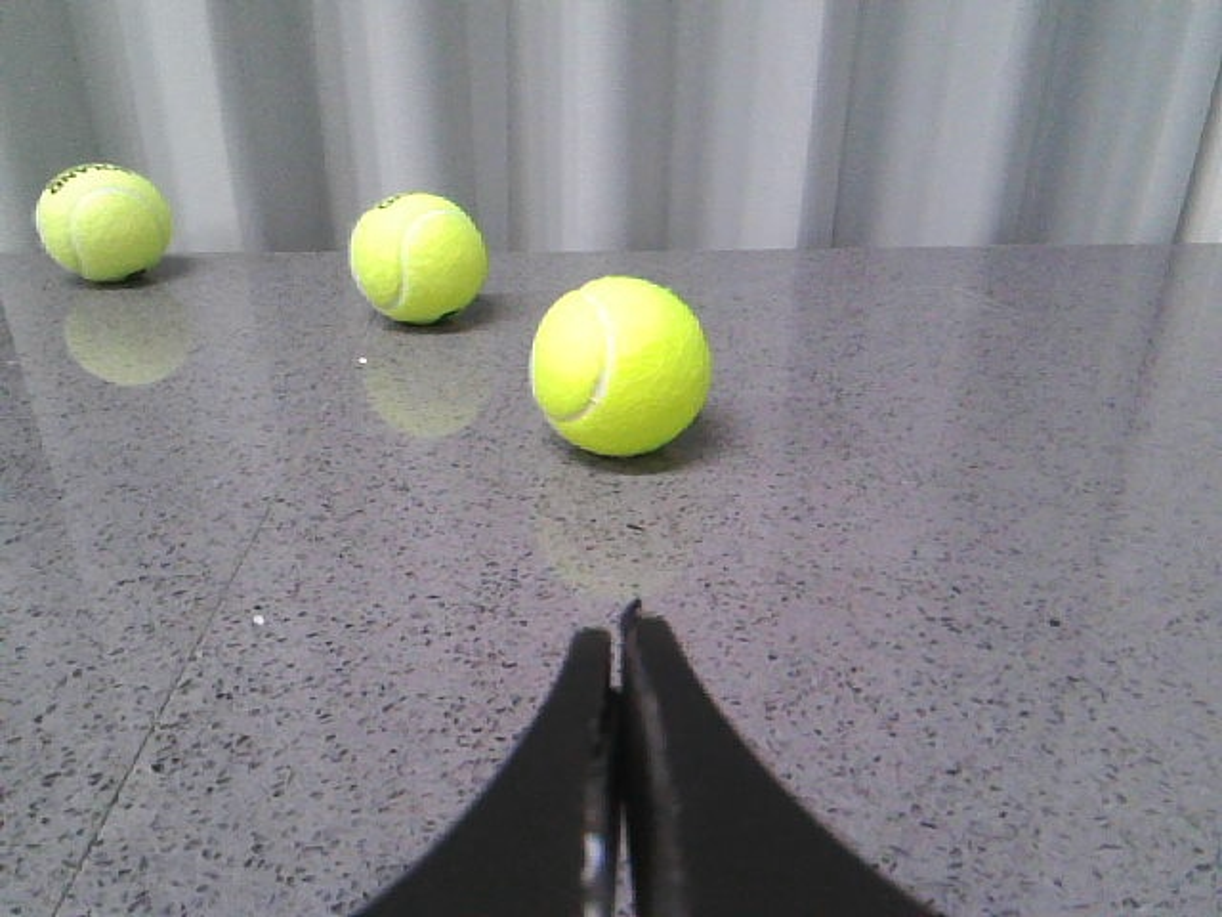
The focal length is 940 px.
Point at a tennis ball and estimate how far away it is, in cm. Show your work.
Position in the image: (619, 367)
Edges: (529, 366), (711, 366)
Size in the image = 711 - 529 = 182 px
Actual size ≈ 6.7 cm
Depth = focal length × actual size / size in the image = 940 × 6.7 / 182 = 34.6 cm
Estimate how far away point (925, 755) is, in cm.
22.2
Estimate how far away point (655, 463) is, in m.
0.35
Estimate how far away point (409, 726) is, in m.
0.23
